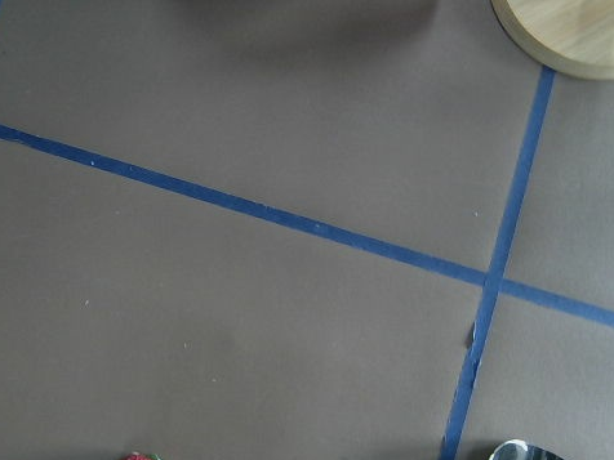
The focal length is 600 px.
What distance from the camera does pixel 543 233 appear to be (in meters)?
0.41

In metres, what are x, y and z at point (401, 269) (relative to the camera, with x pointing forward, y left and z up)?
(0.403, -0.063, -0.027)

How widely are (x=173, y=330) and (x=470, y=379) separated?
0.646 ft

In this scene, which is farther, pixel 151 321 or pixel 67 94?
pixel 67 94

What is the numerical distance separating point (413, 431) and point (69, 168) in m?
0.29

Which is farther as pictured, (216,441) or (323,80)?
(323,80)

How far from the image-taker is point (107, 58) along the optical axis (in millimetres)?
428

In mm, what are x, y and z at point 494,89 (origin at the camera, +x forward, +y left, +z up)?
(427, -131, 99)

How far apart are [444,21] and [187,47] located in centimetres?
18.6

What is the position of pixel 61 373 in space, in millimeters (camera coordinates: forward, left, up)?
(388, 163, -95)

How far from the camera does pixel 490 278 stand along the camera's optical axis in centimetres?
40.3

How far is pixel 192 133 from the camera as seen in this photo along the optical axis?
418 mm

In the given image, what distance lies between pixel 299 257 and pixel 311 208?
35mm

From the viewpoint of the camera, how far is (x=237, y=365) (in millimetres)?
391

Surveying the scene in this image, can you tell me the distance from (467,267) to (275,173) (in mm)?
145

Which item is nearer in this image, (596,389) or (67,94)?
(596,389)

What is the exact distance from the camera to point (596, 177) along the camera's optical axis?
0.42m

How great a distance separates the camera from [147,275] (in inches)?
15.77

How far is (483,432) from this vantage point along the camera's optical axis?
1.266 ft

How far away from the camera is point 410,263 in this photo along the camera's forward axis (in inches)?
15.92

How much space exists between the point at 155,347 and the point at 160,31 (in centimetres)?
22.7
